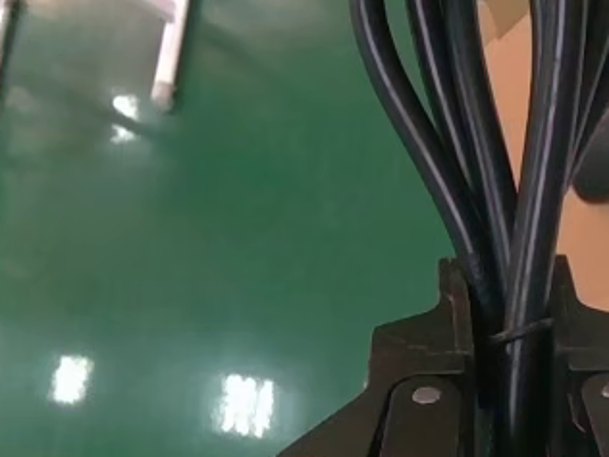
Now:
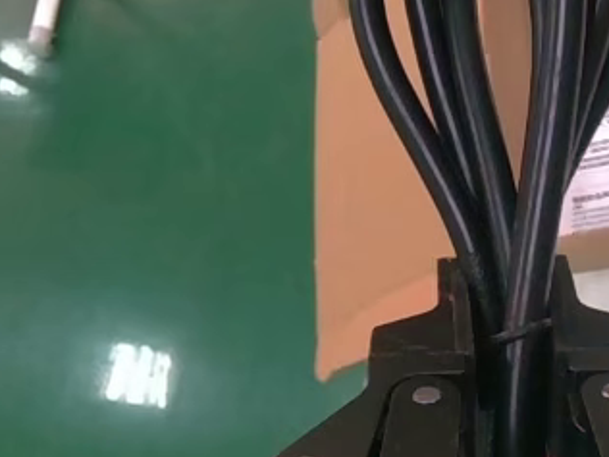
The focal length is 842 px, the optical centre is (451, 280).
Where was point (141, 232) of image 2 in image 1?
[258, 274]
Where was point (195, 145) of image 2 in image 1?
[307, 189]
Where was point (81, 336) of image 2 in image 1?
[205, 371]
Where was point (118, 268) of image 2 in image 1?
[237, 310]
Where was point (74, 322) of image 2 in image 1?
[197, 362]
